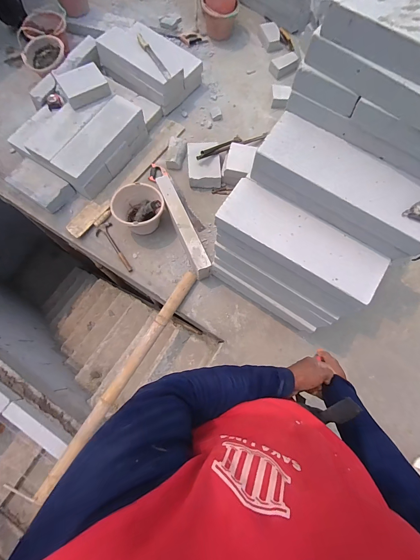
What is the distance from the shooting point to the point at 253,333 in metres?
1.50

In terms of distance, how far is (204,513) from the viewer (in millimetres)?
181

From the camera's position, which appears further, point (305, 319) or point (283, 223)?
point (305, 319)

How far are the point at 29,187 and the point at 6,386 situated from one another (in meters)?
1.06

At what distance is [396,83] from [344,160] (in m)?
0.22

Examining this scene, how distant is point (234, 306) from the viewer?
4.968 ft

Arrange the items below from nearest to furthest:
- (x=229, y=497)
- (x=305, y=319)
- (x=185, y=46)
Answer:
(x=229, y=497) < (x=305, y=319) < (x=185, y=46)

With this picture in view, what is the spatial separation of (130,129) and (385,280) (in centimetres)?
167.2

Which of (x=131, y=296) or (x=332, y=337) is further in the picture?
(x=131, y=296)

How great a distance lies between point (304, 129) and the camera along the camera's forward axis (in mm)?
886

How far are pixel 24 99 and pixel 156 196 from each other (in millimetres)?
1188

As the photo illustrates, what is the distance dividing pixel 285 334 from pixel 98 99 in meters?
1.68

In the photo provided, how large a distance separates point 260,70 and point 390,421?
88.98 inches

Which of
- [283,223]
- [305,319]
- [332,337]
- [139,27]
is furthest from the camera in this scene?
[139,27]

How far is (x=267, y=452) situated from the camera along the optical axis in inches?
9.96

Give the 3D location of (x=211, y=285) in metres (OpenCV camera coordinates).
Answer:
(0.010, 0.029, 1.533)

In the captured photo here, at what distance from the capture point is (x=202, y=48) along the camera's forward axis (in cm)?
196.8

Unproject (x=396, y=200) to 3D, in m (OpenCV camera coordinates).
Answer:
(0.558, -0.238, 0.830)

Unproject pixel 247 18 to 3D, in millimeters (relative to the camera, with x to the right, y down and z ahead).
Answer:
(275, -1903, 2017)

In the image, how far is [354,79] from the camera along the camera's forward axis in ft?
2.43

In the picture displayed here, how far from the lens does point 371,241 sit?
35.84 inches

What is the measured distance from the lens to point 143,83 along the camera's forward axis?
5.501ft

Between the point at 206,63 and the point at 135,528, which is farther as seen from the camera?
the point at 206,63
